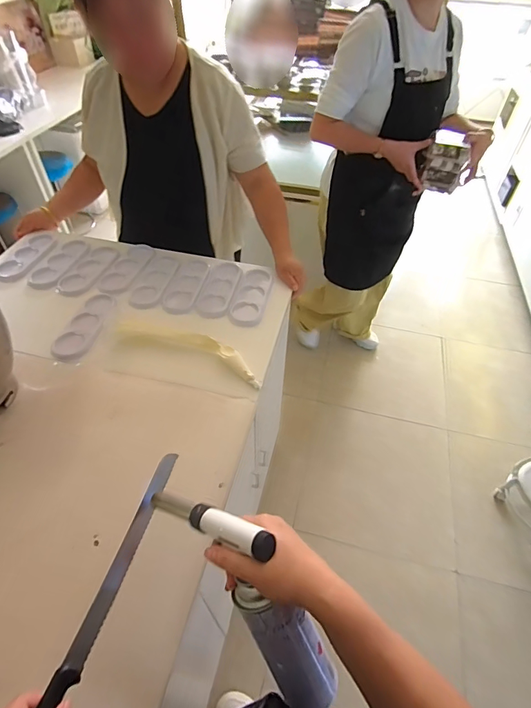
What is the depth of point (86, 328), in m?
0.90
